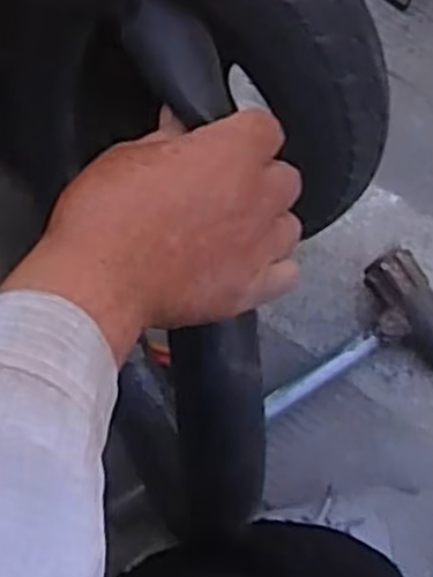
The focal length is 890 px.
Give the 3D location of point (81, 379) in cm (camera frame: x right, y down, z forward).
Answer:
(-4.6, 3.1, 31.3)

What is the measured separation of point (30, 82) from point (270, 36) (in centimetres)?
26.5

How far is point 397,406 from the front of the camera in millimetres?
678

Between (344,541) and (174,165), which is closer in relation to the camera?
(174,165)

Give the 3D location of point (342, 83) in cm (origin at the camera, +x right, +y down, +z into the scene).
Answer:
(6.7, -10.9, 46.2)

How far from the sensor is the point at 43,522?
0.272m

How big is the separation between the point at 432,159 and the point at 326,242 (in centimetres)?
11.9

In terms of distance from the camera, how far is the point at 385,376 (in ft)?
2.243

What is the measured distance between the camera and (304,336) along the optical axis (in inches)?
27.46

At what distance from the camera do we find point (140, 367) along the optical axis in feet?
2.140

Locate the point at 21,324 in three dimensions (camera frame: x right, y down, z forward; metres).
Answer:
(-0.066, 0.012, 0.312)

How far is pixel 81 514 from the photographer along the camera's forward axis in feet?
0.896

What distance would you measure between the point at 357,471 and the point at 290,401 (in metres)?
0.072

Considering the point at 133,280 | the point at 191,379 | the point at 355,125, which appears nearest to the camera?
the point at 133,280

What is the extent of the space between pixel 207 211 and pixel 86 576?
0.512 feet

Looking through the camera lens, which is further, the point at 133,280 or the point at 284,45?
the point at 284,45

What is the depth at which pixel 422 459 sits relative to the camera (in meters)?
0.663

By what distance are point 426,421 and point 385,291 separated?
0.343 ft

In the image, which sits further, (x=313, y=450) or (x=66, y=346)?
(x=313, y=450)

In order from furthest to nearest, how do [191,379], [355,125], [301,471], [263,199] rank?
[301,471], [355,125], [191,379], [263,199]

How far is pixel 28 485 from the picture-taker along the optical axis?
27.6cm

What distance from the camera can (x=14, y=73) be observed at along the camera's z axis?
64.3cm

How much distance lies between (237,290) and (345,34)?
0.517ft
